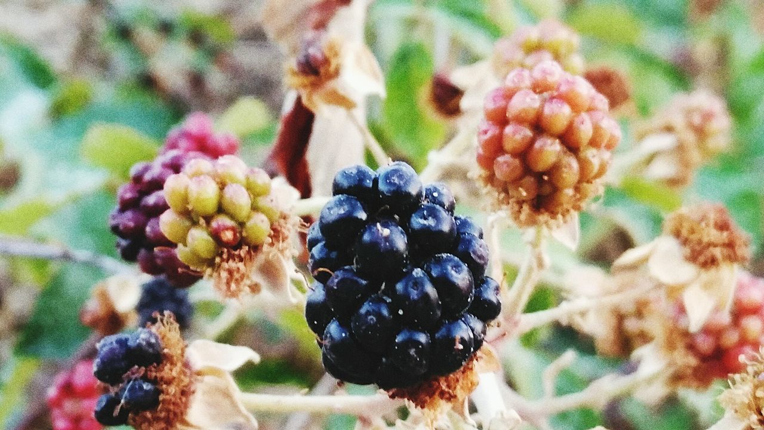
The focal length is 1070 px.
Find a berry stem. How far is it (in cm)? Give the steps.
Position in the image: (321, 403)
Opposite edges: (242, 402), (401, 405)
Size in pixels = sqrt((401 - 242)^2 + (405 - 402)^2) = 159 px
True size ≈ 1.5 cm
Distance from the camera = focal length * true size / size in pixels = 1070 * 1.5 / 159 = 10.1 cm
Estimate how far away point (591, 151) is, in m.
0.10
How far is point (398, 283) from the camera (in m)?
0.09
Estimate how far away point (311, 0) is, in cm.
13.5
